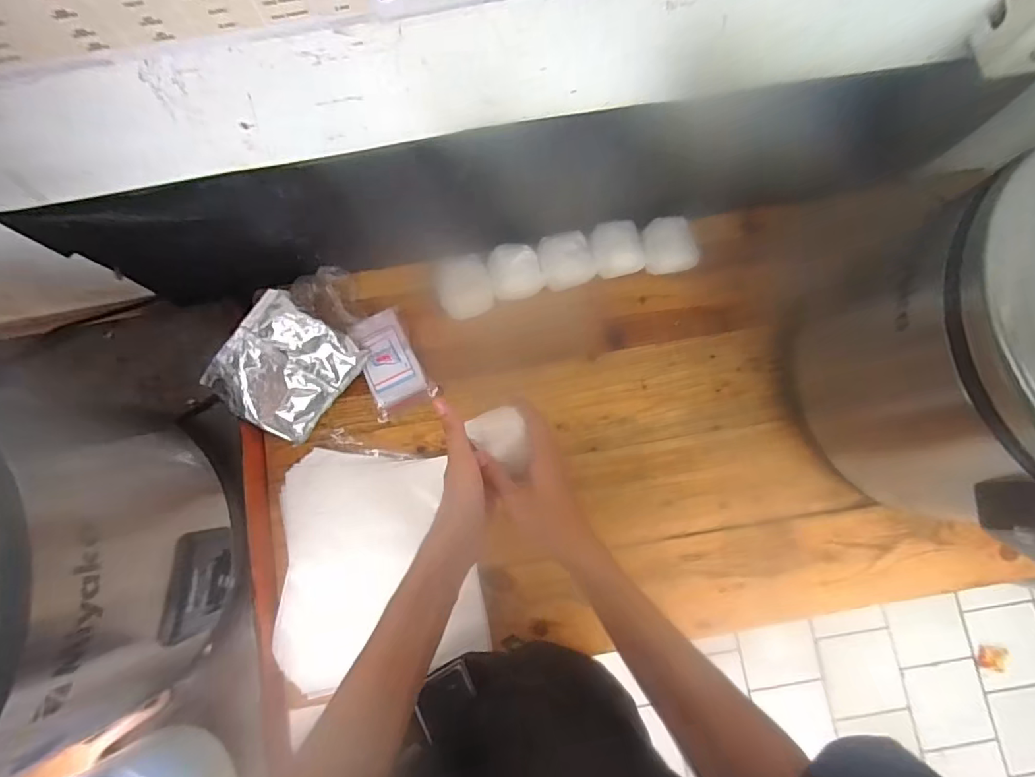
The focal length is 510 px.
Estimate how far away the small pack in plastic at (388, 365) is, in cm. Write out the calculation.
Opposite edges: (364, 318), (409, 401)
Actual size ≈ 13.4 cm
Size in the image = √((409 − 364)² + (401 − 318)²) = 94 px
Depth = focal length × actual size / size in the image = 510 × 13.4 / 94 = 72.7 cm
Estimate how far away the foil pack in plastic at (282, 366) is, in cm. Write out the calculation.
Opposite edges: (322, 320), (243, 420)
Actual size ≈ 17.2 cm
Size in the image = √((322 − 243)² + (420 − 320)²) = 127 px
Depth = focal length × actual size / size in the image = 510 × 17.2 / 127 = 69.1 cm
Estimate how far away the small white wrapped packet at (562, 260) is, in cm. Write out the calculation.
Opposite edges: (558, 234), (574, 287)
Actual size ≈ 8.0 cm
Size in the image = √((574 − 558)² + (287 − 234)²) = 55 px
Depth = focal length × actual size / size in the image = 510 × 8.0 / 55 = 74.2 cm
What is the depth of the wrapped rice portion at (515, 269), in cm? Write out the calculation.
Opposite edges: (489, 271), (542, 272)
Actual size ≈ 7.7 cm
Size in the image = √((542 − 489)² + (272 − 271)²) = 53 px
Depth = focal length × actual size / size in the image = 510 × 7.7 / 53 = 74.1 cm
